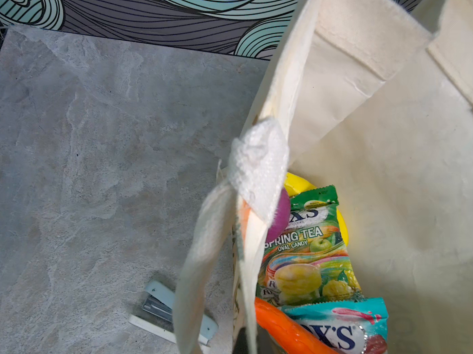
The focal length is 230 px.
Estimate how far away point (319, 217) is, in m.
0.274
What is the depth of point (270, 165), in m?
0.084
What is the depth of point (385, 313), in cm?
19.6
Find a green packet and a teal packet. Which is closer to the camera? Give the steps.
Green packet: pixel (305, 271), depth ≈ 25.4 cm
Teal packet: pixel (348, 325), depth ≈ 20.1 cm
Depths: 20.1 < 25.4
Closer to the camera: teal packet
